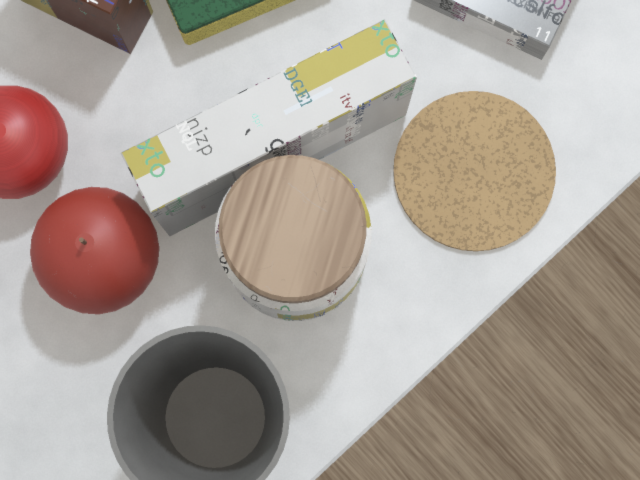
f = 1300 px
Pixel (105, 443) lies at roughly 739 mm from the camera.
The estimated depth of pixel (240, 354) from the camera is 673 mm.
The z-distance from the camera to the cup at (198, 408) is 737 mm.
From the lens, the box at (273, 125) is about 675 mm away.
